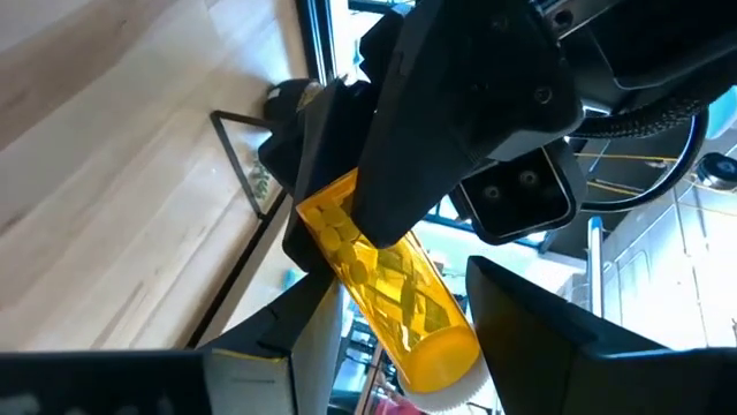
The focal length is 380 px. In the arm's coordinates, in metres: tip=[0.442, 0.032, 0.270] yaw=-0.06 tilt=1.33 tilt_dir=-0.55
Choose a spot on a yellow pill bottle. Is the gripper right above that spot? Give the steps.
Yellow pill bottle: at (389, 277)
Going straight down, the gripper lands: left of the picture
Offset right in the picture ≈ -0.009 m (as if seen from straight overhead; perspective puts the point's pixel right of the landing spot)
Offset up in the picture ≈ 0.009 m
Picture right, in the arm's axes = (cos(yaw), sin(yaw)) = (cos(-0.06), sin(-0.06)) = (0.998, -0.060)
Picture up, in the arm's axes = (-sin(yaw), cos(yaw)) = (0.060, 0.998)
Move = offset right × picture right + offset up × picture up = -0.009 × (0.998, -0.060) + 0.009 × (0.060, 0.998) = (-0.008, 0.010) m
Goal = tip + move = (0.442, 0.032) + (-0.008, 0.010) = (0.434, 0.042) m
Distance to move = √((-0.008)² + 0.010²) = 0.013 m
Lined up (within 0.02 m)? 0.013 < 0.02, so yes
